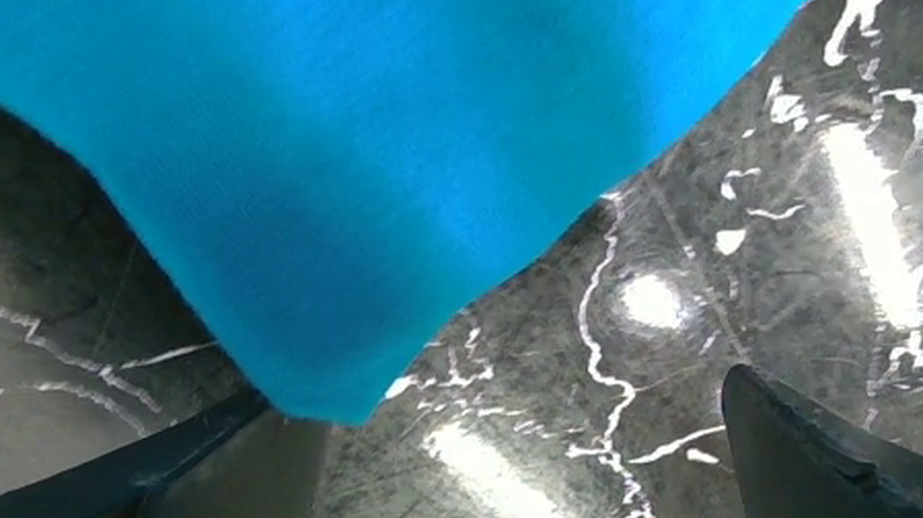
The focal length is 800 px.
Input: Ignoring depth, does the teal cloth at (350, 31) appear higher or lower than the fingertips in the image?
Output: higher
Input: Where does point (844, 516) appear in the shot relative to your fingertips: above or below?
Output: below
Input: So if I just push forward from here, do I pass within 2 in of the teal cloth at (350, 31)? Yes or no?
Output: no
